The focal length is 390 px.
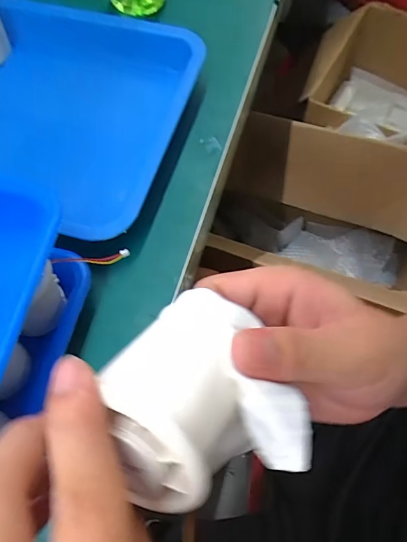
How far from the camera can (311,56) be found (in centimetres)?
128.2

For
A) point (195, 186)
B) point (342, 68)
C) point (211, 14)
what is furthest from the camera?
point (342, 68)

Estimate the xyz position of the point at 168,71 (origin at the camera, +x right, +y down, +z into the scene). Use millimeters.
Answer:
(-39, -207, 458)

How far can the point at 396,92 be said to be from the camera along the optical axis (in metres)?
1.15

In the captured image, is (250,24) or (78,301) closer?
(78,301)

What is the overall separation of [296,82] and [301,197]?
2.056 ft

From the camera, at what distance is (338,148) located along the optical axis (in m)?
0.84

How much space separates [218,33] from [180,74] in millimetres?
668

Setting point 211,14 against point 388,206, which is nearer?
point 388,206

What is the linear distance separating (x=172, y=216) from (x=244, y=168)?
1.845ft

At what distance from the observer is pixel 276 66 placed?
50.93 inches

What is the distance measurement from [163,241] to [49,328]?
0.406 feet

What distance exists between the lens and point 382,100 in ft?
3.72

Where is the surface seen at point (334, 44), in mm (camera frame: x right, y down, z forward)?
(361, -617, 1253)

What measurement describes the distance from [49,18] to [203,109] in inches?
7.54

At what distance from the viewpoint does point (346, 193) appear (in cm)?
88.0

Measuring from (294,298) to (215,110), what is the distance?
308 millimetres

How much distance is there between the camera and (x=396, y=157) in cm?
83.1

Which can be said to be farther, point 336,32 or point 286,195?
point 336,32

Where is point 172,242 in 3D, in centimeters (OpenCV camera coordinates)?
(-2.8, -2.3, 35.5)

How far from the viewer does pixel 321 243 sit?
1.05 m

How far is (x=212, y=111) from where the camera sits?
16.99 inches

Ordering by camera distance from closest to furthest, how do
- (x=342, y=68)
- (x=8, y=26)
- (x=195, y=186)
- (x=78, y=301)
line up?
1. (x=78, y=301)
2. (x=195, y=186)
3. (x=8, y=26)
4. (x=342, y=68)
